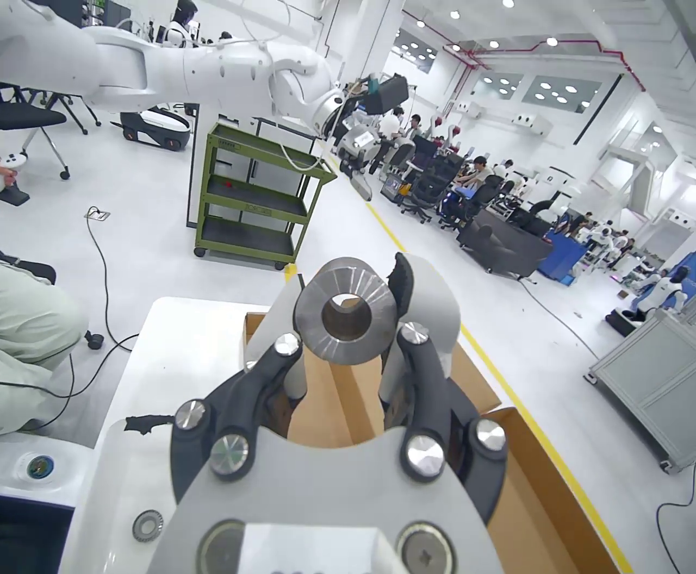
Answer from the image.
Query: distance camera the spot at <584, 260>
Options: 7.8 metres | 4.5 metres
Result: 4.5 metres
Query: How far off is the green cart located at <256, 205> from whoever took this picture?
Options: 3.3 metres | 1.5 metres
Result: 1.5 metres
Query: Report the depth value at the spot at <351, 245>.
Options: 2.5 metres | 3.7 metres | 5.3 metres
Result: 2.5 metres
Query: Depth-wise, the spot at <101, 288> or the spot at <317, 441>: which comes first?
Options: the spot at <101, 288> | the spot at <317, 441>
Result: the spot at <317, 441>
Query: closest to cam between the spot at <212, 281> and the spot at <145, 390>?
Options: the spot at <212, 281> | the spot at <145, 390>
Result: the spot at <145, 390>
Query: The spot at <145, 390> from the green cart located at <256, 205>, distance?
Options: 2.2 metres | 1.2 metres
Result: 1.2 metres
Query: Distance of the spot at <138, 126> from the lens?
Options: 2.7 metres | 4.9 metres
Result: 2.7 metres
